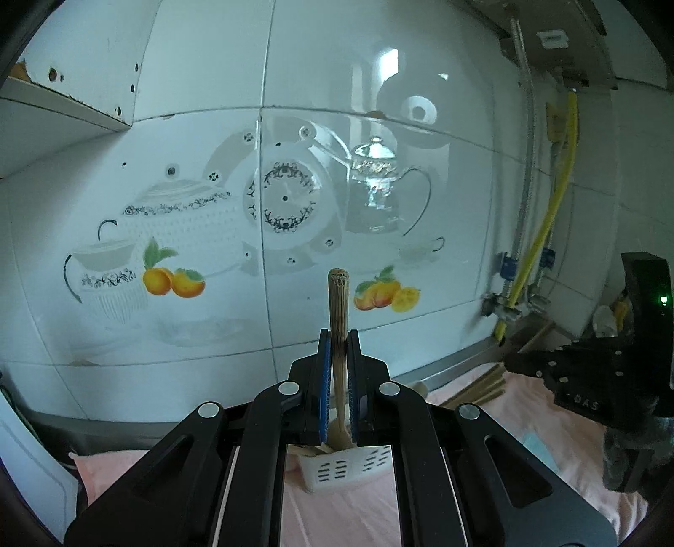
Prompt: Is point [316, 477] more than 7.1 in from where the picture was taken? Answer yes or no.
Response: yes

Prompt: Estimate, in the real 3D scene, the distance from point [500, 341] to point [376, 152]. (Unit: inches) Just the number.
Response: 19

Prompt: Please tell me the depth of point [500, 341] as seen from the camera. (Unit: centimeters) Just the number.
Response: 47

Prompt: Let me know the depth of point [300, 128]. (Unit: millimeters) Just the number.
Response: 212

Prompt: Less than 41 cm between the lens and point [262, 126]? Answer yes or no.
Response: yes

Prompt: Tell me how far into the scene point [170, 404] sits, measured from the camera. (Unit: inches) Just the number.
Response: 10

